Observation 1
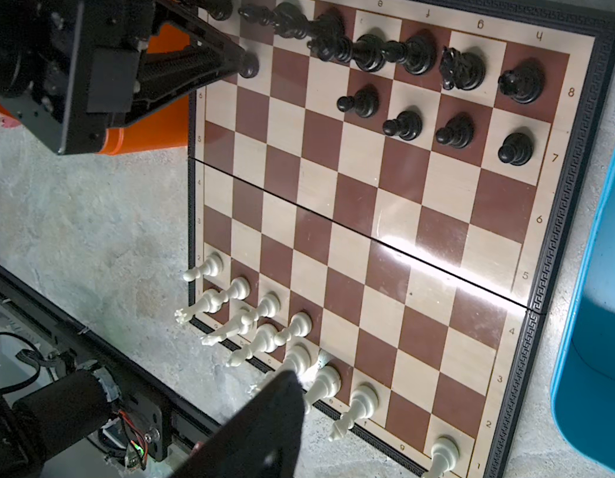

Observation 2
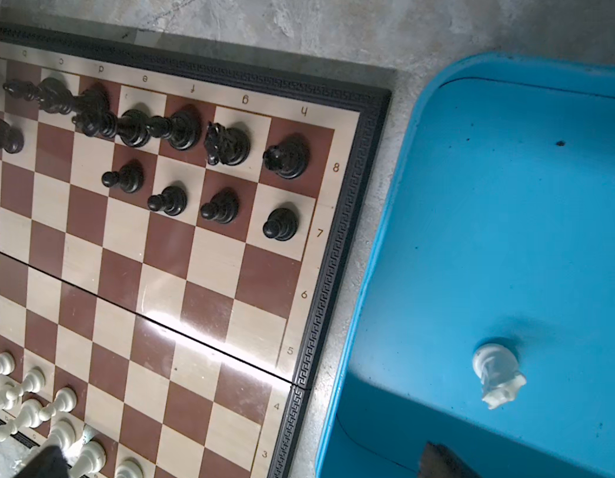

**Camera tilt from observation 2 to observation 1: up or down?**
down

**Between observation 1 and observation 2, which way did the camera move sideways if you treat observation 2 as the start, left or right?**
left

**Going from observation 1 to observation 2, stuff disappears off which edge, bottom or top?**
bottom

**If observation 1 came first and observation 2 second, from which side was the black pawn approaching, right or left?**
right

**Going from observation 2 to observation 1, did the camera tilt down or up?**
down

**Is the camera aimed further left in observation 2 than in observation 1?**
no

